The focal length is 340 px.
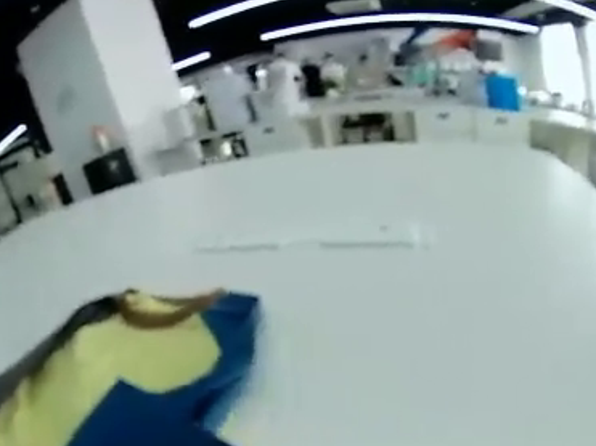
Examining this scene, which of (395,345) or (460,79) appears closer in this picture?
(395,345)

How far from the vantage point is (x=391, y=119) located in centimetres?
463.5

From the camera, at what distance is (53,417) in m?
0.194

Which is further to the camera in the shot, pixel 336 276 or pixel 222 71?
pixel 222 71

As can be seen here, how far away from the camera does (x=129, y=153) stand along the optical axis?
2.566 metres

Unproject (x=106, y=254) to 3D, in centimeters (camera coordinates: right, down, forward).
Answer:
(-34.8, 4.4, 55.1)

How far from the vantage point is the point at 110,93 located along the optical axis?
2362 millimetres

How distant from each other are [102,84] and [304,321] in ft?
9.515

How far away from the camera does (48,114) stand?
2514 mm

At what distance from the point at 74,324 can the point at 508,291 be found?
0.472 meters

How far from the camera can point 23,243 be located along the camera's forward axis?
959mm

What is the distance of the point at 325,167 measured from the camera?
0.767m

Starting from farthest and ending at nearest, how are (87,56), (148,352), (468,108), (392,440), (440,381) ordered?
(87,56)
(468,108)
(148,352)
(440,381)
(392,440)

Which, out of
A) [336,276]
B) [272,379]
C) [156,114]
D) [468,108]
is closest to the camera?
[272,379]

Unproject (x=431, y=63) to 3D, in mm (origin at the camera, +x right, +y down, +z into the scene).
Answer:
(2380, -2890, 5125)

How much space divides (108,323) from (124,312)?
0.024m

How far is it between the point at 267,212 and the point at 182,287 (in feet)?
0.719

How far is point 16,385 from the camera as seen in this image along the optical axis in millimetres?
221

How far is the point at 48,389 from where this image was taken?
0.230m

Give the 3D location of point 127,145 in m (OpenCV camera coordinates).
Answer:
(-1.357, -0.725, 2.534)

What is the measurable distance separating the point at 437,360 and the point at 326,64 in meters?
6.040

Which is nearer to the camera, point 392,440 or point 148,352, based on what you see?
point 392,440

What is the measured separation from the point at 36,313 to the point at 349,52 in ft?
21.295
